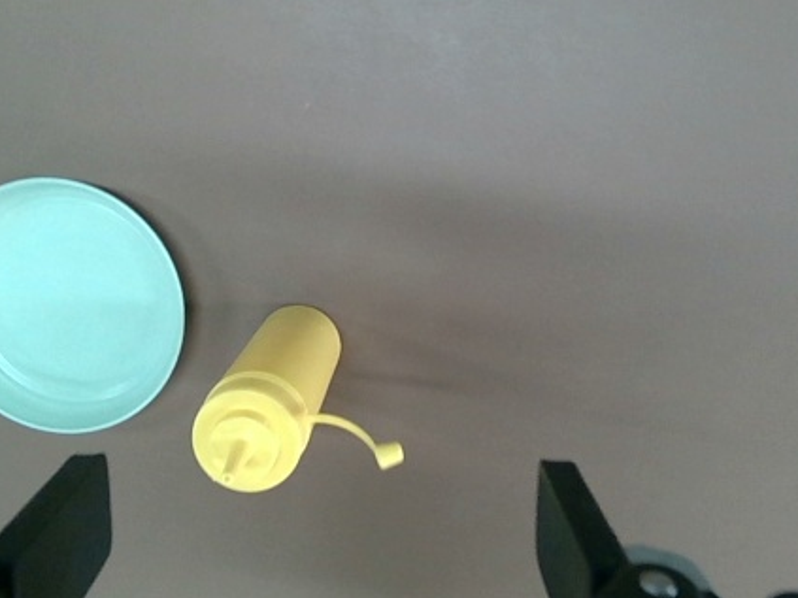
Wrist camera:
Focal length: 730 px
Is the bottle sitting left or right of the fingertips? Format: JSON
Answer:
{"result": "left"}
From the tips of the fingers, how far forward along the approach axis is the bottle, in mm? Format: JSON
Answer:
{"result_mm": 221}
